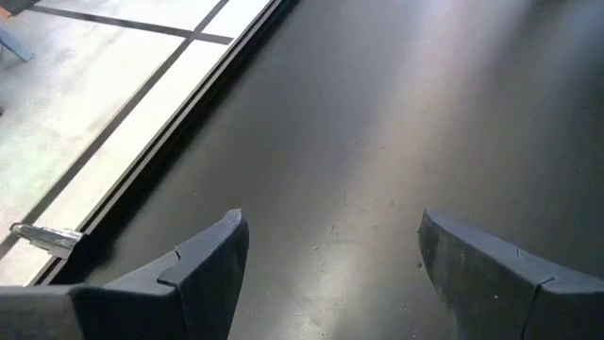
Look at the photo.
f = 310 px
What distance is point (59, 152) from the camera at?
A. 2442 mm
B. 5200 mm
C. 1674 mm
D. 3564 mm
C.
Camera-to-point (56, 130) range?
A. 1776 mm
B. 1168 mm
C. 2700 mm
D. 768 mm
A.
Say the depth of point (454, 84).
A. 158 mm
B. 697 mm
C. 332 mm
C.
How far apart, point to point, are point (454, 84) and point (59, 152)?
A. 3732 mm
B. 2027 mm
B.
For this image, is the camera closer to point (545, 42) or not, when compared with point (186, 311)?
A. No
B. Yes
A.
whether point (536, 218) is farther from the viewer than point (192, 20)
A. Yes
B. No
B.
How far are point (192, 20) and point (545, 42) from each other?
A. 2263 mm
B. 1039 mm
C. 4926 mm
D. 10725 mm
A.
